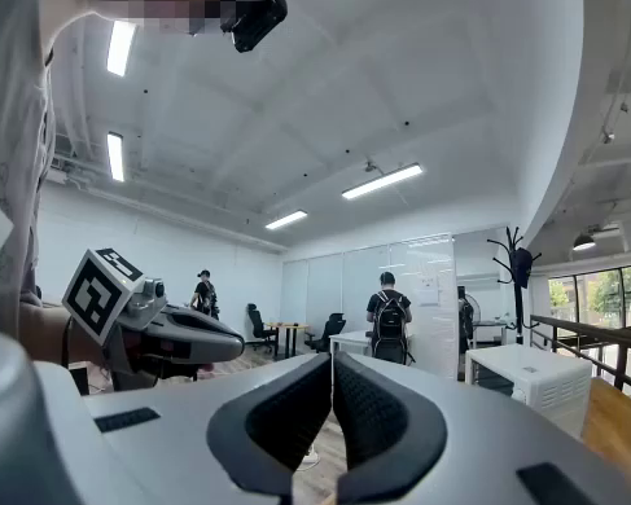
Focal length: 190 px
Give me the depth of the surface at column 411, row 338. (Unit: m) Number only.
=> 2.754
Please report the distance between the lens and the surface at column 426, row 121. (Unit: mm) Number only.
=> 2213
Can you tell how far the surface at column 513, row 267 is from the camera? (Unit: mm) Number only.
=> 914
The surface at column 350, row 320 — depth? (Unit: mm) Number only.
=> 3663
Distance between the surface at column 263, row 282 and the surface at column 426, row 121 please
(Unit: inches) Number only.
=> 197.3
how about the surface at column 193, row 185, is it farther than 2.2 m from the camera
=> yes
